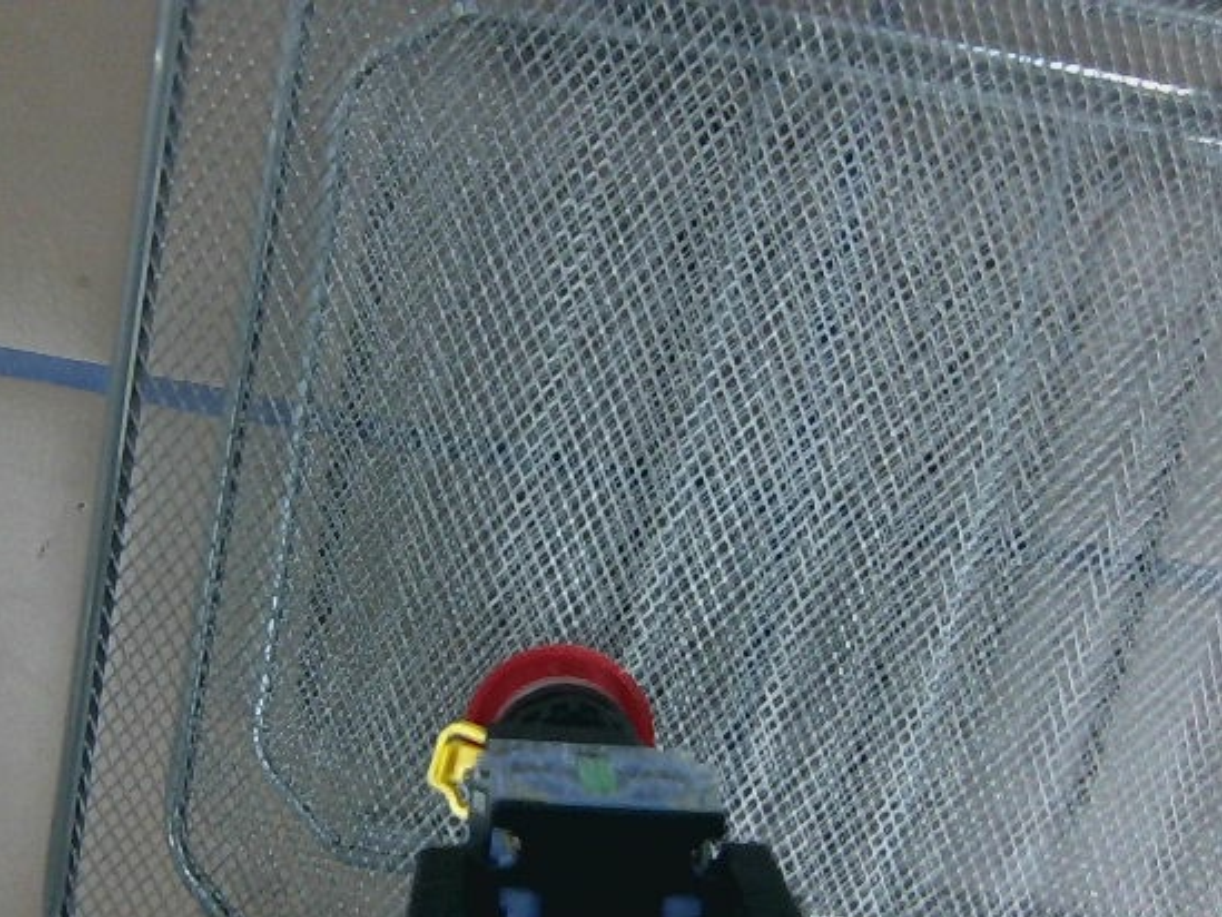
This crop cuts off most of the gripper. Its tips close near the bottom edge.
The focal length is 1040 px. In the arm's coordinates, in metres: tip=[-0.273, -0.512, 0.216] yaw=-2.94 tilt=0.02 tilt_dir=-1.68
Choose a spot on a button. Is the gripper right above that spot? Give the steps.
Button: at (562, 695)
Spot straight below the gripper: (592, 906)
Error right in the picture ≈ -0.003 m
Error up in the picture ≈ 0.024 m
Picture right, in the arm's axes = (cos(yaw), sin(yaw)) = (cos(-2.94), sin(-2.94)) = (-0.980, -0.200)
Picture up, in the arm's axes = (-sin(yaw), cos(yaw)) = (0.200, -0.980)
Move = error right * picture right + error up * picture up = -0.003 * (-0.980, -0.200) + 0.024 * (0.200, -0.980) = (0.008, -0.023) m
Goal = tip + move = (-0.273, -0.512) + (0.008, -0.023) = (-0.265, -0.535) m
Length of the move = sqrt(0.008^2 + (-0.023)^2) = 0.024 m
Lined up (within 0.02 m)? 0.024 >= 0.02, so no
